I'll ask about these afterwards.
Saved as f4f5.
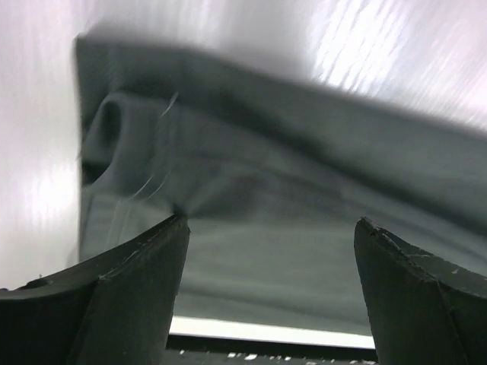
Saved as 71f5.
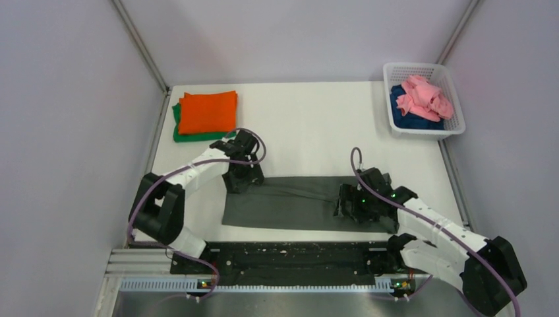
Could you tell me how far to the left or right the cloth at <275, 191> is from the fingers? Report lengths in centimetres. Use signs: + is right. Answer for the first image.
0.4
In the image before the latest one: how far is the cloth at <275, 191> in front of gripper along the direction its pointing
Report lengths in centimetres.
3.2
